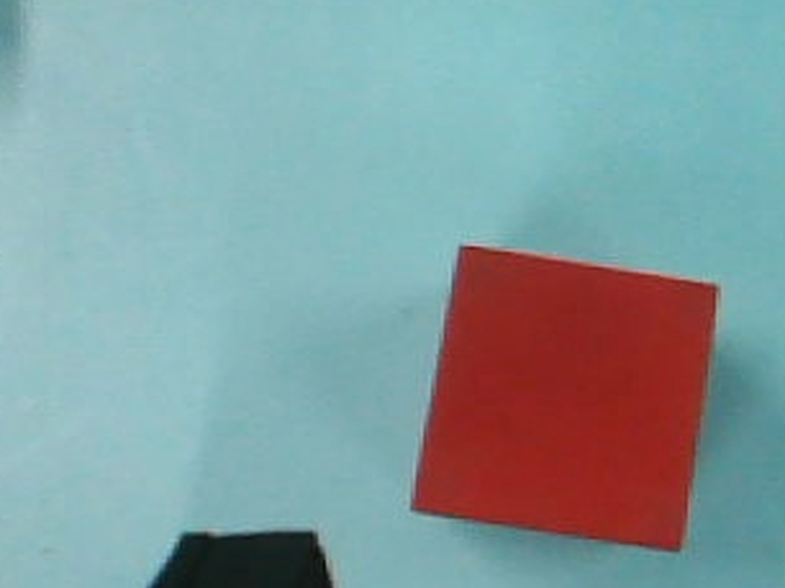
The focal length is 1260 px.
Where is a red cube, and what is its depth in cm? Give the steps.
Pixel: (573, 363)
Opposite edges: (546, 531), (589, 265)
Size in pixels = √((589 − 546)² + (531 − 265)²) = 269 px
Physical size ≈ 3.7 cm
Distance from the camera = focal length × physical size ÷ size in pixels = 1260 × 3.7 ÷ 269 = 17.3 cm
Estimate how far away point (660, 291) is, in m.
0.175
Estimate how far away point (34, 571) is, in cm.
19.7
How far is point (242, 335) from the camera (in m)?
0.204
